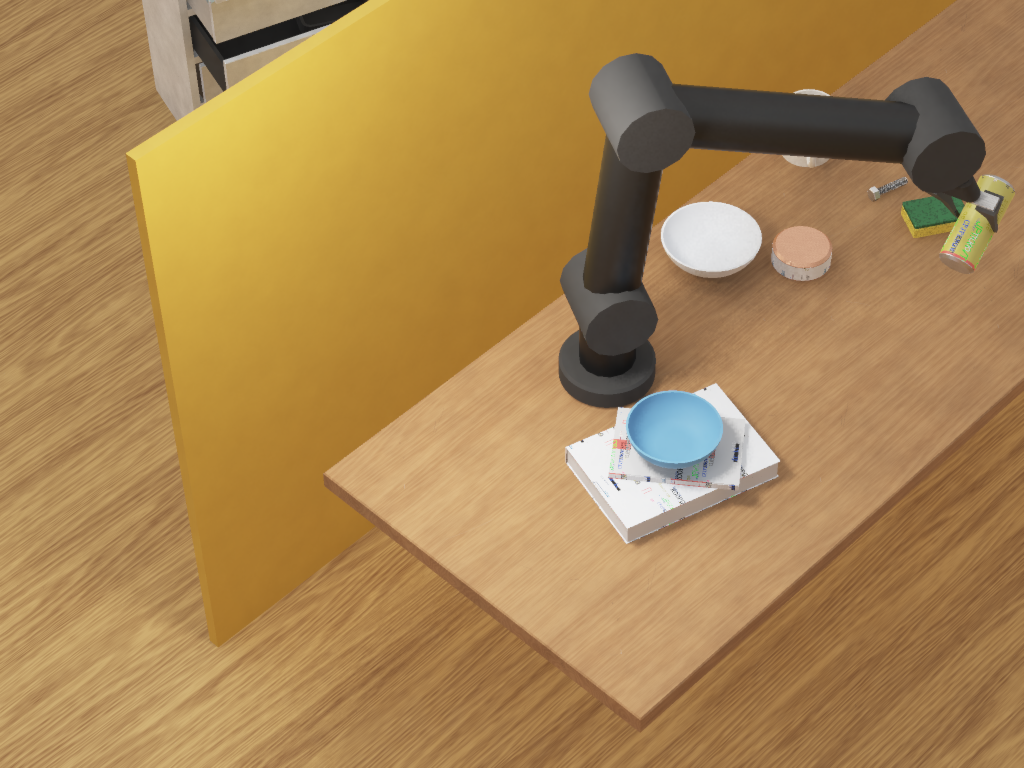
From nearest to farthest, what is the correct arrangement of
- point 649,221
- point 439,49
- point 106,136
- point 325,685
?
point 649,221 → point 439,49 → point 325,685 → point 106,136

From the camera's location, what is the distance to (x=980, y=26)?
383.7 centimetres

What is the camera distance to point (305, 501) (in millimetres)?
3820

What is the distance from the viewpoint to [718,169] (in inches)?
167.26

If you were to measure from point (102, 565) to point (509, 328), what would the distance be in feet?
2.532

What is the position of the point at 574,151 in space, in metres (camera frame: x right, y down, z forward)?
(0.099, -0.370, 3.863)

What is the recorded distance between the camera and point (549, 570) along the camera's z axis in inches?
122.45

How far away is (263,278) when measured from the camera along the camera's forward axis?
11.242 ft

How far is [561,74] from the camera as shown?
12.197ft

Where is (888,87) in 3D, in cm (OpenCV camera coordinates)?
(58.0, -45.7, 374.0)

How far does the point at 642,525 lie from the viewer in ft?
10.269

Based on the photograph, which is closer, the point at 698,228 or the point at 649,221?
the point at 649,221

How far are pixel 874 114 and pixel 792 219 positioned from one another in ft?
1.691

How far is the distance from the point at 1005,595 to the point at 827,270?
75.4 cm

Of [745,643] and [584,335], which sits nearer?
[584,335]

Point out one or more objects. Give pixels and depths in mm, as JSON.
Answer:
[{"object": "bolt", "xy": [886, 188], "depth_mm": 3567}, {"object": "can", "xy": [801, 253], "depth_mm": 3446}]

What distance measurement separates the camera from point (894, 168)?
361.6 cm

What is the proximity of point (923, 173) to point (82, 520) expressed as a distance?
164.9 cm
